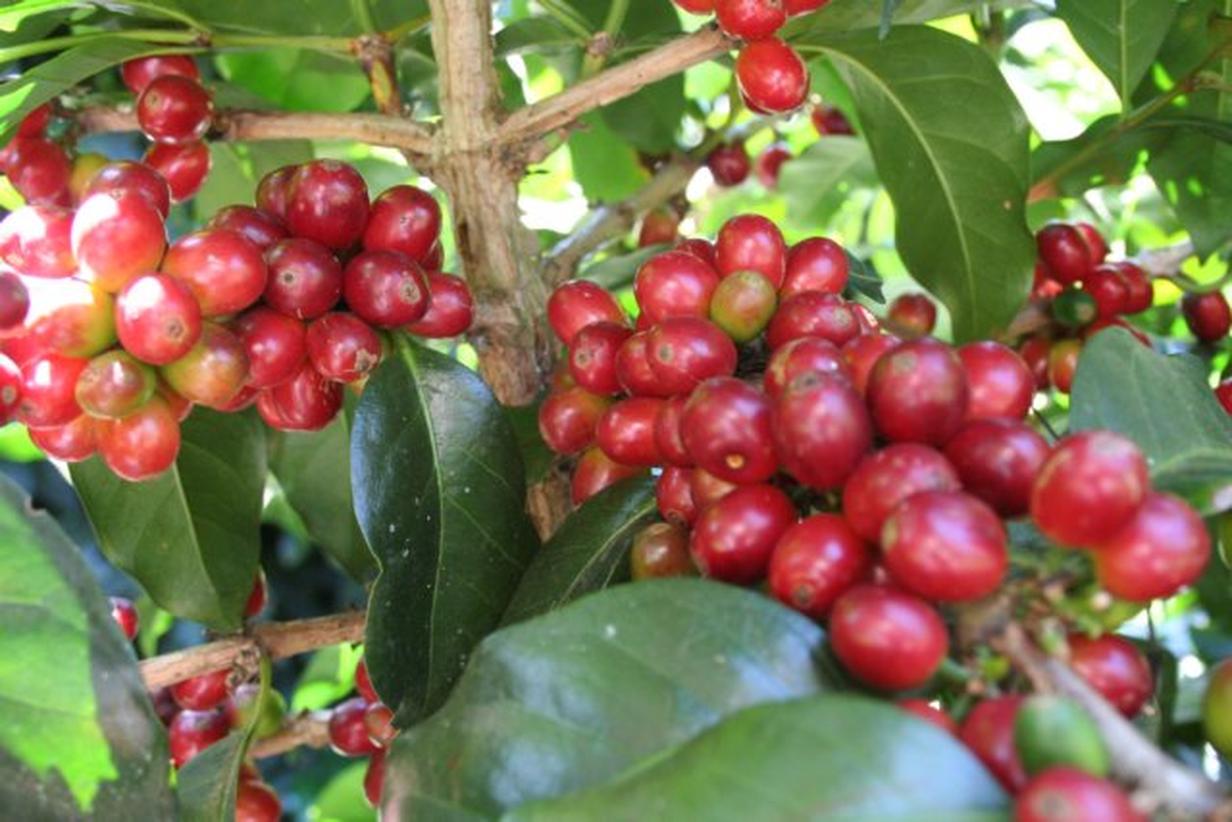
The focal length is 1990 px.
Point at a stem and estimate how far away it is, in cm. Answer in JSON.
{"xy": [255, 643], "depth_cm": 38.4}
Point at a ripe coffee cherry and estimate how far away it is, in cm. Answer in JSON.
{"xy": [888, 638], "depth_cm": 23.2}
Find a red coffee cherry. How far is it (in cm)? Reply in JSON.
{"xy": [1090, 488], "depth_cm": 23.3}
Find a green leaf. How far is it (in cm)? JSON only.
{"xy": [436, 520], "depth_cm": 32.2}
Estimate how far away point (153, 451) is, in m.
0.316
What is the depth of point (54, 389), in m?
0.306
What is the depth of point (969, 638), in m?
0.240
